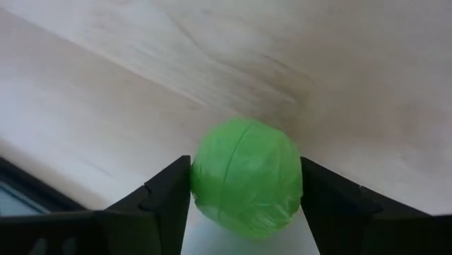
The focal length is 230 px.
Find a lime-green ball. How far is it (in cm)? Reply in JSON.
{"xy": [247, 190], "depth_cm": 8.4}
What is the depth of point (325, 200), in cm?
7.9
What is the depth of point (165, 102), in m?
0.135
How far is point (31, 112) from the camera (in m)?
0.183
